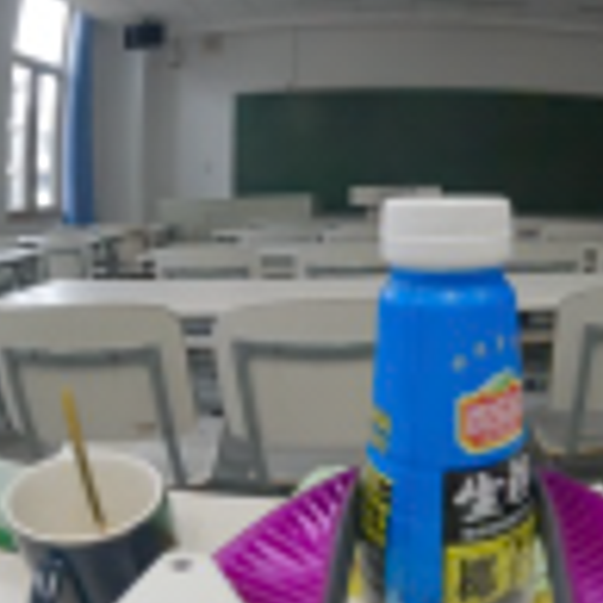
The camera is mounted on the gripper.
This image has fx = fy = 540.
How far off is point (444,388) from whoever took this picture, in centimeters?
approximately 11.1cm

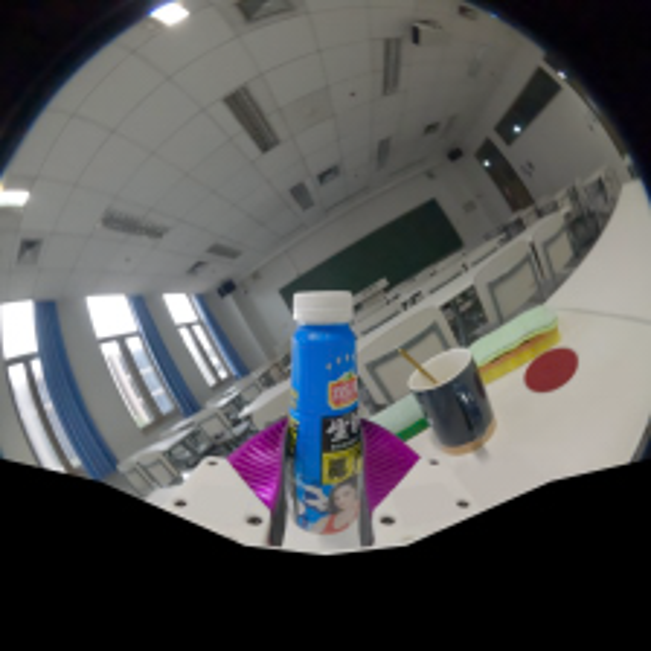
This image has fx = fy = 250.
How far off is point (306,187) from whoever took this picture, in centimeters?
approximately 406.0cm

